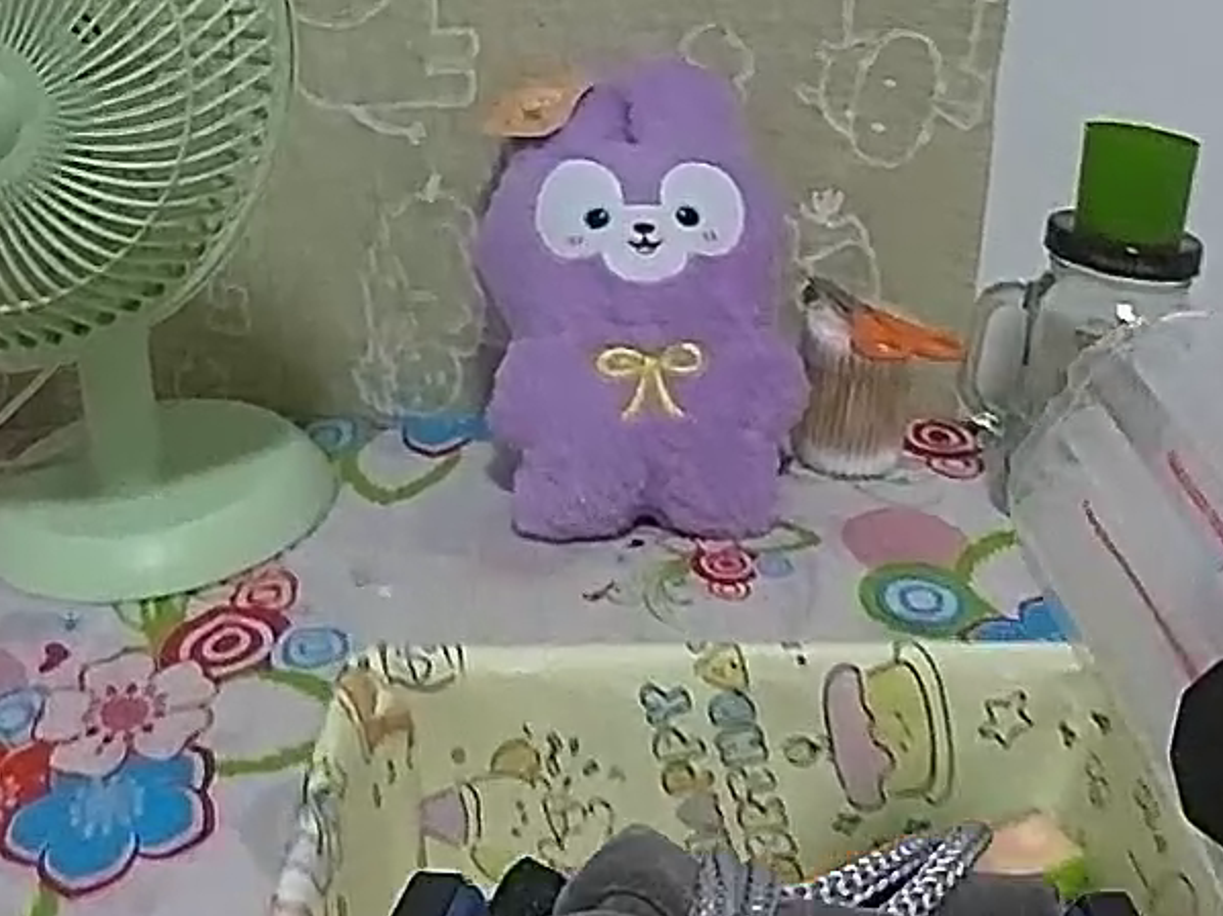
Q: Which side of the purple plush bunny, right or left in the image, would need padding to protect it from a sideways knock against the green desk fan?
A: left
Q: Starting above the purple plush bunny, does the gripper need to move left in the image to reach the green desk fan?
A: yes
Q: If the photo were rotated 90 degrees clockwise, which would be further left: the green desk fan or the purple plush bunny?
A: the purple plush bunny
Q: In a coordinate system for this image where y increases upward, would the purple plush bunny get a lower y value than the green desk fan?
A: yes
